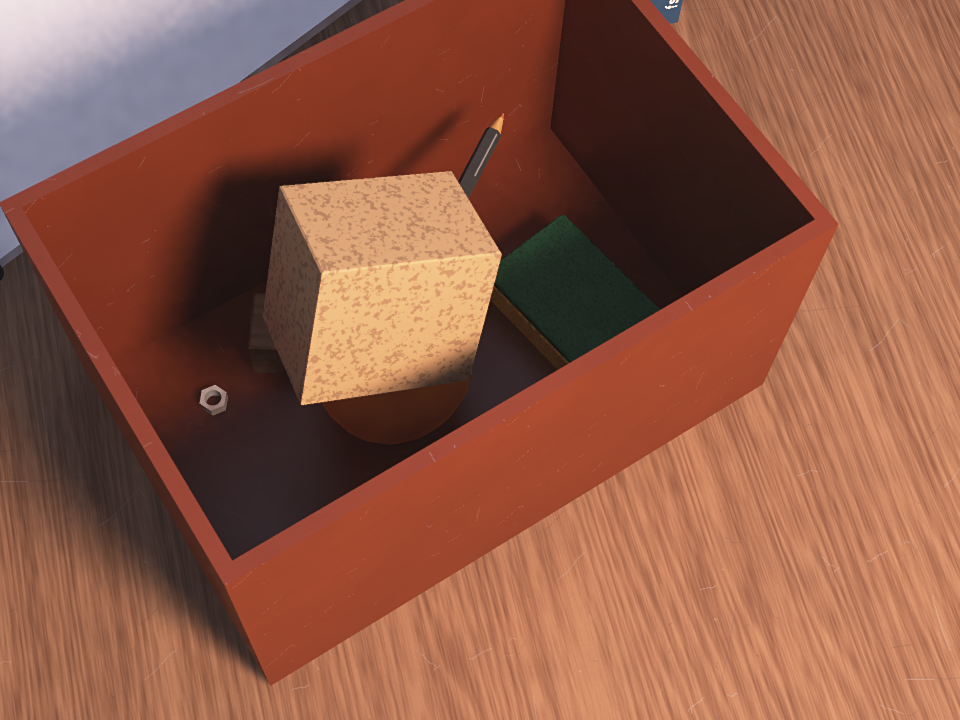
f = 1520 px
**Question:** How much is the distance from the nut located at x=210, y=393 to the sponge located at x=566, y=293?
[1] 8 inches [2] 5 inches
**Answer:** 1

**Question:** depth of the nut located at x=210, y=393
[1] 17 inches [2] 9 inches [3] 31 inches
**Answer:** 3

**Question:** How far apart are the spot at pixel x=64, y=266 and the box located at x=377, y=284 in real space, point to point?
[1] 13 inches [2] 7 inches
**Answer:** 2

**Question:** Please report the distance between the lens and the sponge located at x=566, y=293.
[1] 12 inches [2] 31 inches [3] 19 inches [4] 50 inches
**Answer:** 2

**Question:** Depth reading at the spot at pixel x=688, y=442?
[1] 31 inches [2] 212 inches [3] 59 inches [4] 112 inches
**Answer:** 1

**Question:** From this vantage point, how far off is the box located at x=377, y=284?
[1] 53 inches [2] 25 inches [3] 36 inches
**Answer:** 2

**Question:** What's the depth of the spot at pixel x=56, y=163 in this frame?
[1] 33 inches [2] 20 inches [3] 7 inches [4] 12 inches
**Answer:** 1

